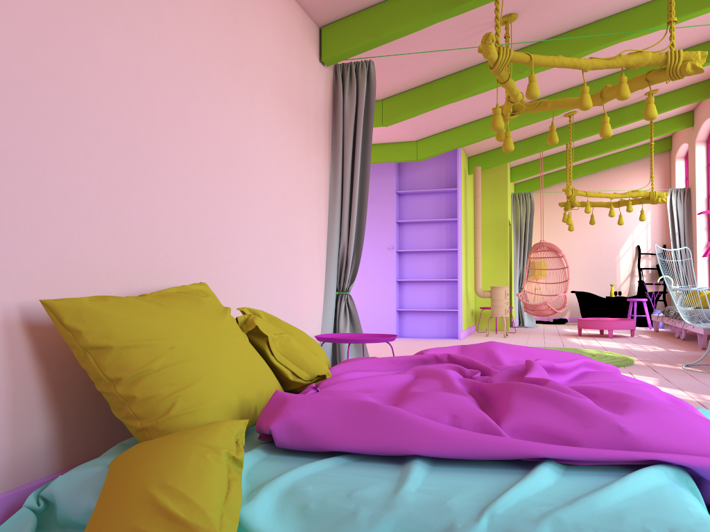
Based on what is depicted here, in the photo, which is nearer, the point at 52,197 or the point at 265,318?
the point at 52,197

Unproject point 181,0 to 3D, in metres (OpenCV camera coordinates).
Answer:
(-0.88, -1.38, 3.10)

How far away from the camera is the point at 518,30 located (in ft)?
19.9

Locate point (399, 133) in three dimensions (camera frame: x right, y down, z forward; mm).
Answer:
(606, -1926, 8466)

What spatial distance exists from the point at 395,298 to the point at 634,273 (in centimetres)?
691

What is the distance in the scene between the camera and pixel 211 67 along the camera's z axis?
3.39 m

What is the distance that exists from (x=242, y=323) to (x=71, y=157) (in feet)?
3.24

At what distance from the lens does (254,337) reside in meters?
2.76

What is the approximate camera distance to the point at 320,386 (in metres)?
2.59

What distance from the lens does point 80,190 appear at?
95.0 inches

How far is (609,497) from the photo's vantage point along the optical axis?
5.43 feet

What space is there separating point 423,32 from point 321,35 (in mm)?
1056

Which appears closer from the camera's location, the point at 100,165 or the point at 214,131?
the point at 100,165

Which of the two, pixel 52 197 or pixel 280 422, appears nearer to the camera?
pixel 280 422

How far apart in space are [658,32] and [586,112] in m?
2.68

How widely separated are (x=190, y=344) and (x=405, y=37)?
4280 mm

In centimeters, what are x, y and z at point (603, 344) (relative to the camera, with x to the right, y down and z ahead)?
(348, 100, 862)

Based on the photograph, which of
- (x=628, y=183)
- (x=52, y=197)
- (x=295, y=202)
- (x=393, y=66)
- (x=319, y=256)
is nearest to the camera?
(x=52, y=197)

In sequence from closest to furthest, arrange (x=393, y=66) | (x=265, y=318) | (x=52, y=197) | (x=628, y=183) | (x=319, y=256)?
(x=52, y=197), (x=265, y=318), (x=319, y=256), (x=393, y=66), (x=628, y=183)

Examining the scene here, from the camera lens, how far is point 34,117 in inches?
86.4

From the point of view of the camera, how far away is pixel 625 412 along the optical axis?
2003mm

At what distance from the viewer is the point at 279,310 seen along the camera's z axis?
4226 mm

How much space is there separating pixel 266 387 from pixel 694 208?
1137 centimetres
